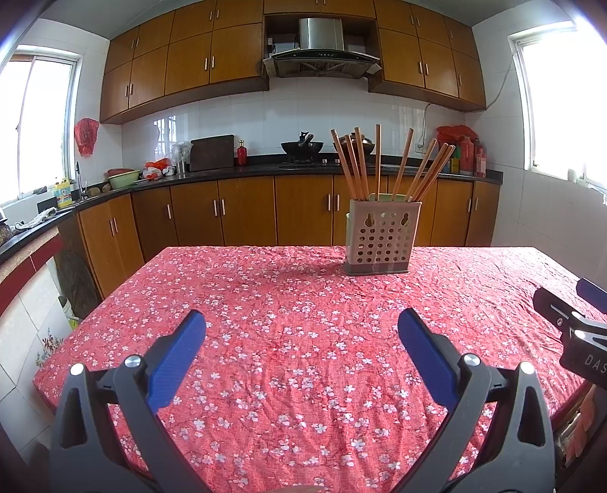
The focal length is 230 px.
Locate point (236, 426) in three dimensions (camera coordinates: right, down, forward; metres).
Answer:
(-0.060, 0.162, 0.159)

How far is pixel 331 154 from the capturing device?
181.5cm

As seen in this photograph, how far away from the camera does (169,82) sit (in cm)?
126.7

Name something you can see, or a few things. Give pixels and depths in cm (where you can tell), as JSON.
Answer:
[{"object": "red floral tablecloth", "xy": [303, 322], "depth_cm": 30.4}, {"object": "beige perforated utensil holder", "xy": [382, 237], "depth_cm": 39.6}, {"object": "dark counter", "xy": [227, 170]}]

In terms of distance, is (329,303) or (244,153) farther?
(244,153)

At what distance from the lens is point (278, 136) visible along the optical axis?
5.983ft

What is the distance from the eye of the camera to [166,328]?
0.907ft

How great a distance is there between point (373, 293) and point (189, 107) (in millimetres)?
2220

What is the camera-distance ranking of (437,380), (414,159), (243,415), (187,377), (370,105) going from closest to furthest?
(437,380), (243,415), (187,377), (370,105), (414,159)

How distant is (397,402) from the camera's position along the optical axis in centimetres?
17.7

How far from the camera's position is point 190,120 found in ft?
5.657

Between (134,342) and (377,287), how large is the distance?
0.391 meters

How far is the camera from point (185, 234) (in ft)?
5.032

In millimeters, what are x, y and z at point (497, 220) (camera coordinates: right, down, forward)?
(1726, -236, 1519)

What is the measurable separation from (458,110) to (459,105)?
0.772ft

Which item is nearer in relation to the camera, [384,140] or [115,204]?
[115,204]

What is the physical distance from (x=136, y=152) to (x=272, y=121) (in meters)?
1.447

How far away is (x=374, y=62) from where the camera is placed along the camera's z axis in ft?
4.003
